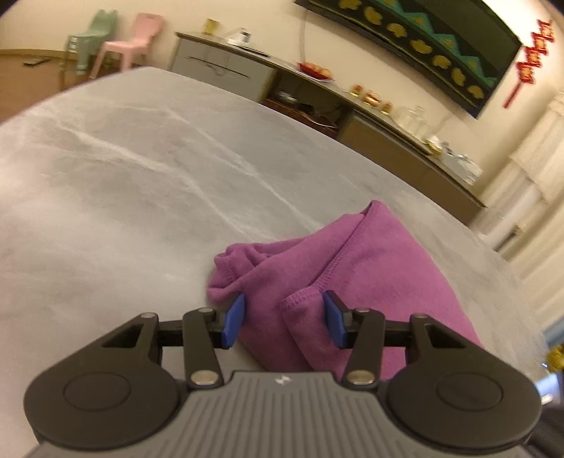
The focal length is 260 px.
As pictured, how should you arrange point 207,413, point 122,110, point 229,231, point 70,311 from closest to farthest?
1. point 207,413
2. point 70,311
3. point 229,231
4. point 122,110

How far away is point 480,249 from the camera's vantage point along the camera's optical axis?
1.810 ft

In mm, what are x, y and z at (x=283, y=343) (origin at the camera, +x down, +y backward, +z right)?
(56, -134, 0)

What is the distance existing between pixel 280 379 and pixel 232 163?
276mm

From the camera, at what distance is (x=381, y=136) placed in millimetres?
1330

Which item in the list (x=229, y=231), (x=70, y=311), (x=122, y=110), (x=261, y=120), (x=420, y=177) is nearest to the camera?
(x=70, y=311)

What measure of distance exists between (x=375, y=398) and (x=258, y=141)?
37.4 cm

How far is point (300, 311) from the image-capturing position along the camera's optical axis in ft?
0.42

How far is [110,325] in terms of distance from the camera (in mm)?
128

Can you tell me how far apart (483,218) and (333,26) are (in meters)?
1.69

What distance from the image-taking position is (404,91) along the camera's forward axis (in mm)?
1421

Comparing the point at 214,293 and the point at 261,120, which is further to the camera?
the point at 261,120

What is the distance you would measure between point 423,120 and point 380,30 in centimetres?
63.9

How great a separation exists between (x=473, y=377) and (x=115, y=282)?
191mm

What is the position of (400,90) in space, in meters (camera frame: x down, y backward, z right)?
(-1.006, -1.426, 0.787)

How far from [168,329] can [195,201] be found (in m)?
0.17

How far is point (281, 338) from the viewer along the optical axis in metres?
0.13

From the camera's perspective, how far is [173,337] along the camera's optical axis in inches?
3.44

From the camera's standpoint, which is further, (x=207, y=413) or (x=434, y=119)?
(x=434, y=119)

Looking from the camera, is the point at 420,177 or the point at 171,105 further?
the point at 420,177

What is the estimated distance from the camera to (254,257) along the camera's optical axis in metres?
0.17

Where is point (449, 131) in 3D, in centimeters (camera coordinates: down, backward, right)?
(-79.2, -151.4, 121.6)

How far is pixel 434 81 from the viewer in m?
1.26
